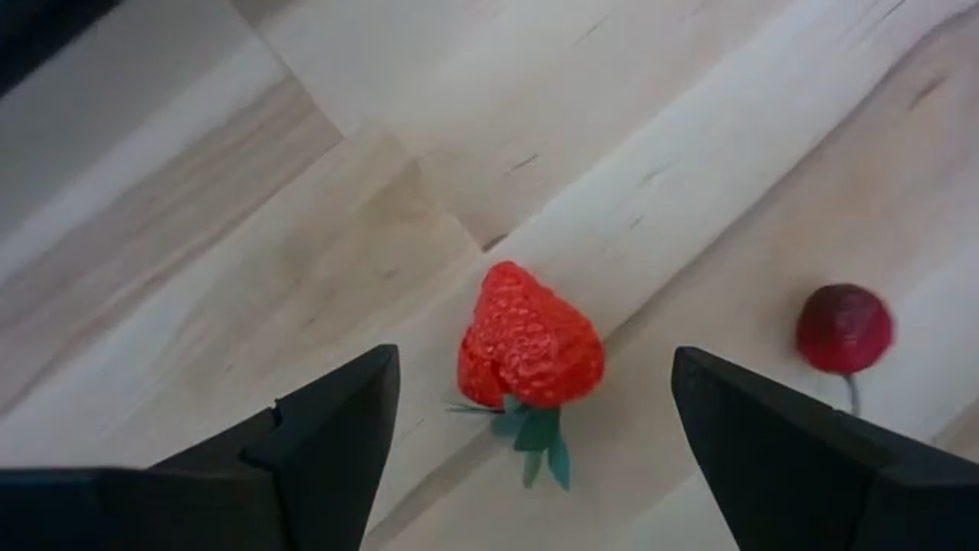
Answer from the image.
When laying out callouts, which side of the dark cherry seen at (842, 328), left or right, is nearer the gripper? Left.
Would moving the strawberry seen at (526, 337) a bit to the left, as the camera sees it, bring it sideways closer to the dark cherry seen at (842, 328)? No.
